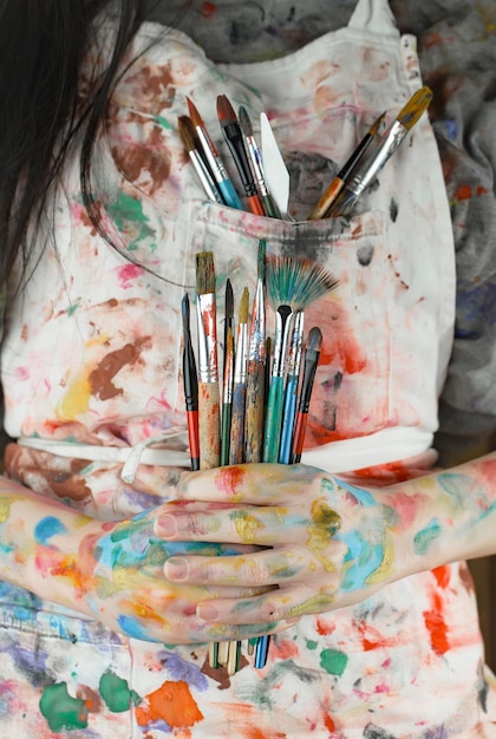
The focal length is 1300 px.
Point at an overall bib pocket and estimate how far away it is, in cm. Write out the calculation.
Position in the image: (334, 312)
Edge pixels: (216, 203), (389, 418)
Span in pixels = sqrt((389 - 216)^2 + (418 - 203)^2) = 276 px
Actual span ≈ 21.1 cm
Depth = focal length * actual span / span in pixels = 1300 * 21.1 / 276 = 99.4 cm
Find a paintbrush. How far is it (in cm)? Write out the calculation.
Position in the image: (291, 299)
Edge pixels: (255, 664), (298, 260)
Span in pixels = sqrt((298 - 255)^2 + (664 - 260)^2) = 406 px
Actual span ≈ 28.4 cm
Depth = focal length * actual span / span in pixels = 1300 * 28.4 / 406 = 90.9 cm
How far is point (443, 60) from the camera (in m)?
1.091
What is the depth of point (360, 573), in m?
0.894
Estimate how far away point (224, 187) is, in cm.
97.5
